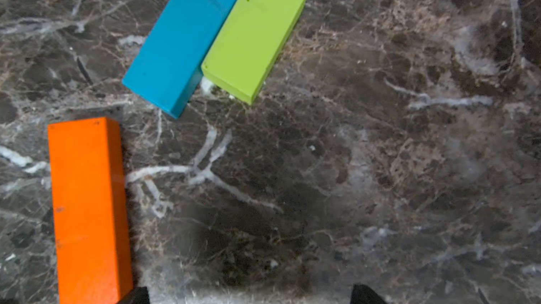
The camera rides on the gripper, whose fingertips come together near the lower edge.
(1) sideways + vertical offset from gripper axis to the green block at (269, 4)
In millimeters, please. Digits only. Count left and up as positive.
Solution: (-11, 99)
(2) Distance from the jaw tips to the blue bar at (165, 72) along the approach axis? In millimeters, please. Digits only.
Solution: 64
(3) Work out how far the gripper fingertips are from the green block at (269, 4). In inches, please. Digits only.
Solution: 5.1
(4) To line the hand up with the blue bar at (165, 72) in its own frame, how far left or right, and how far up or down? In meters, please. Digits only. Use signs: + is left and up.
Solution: (0.042, 0.070)
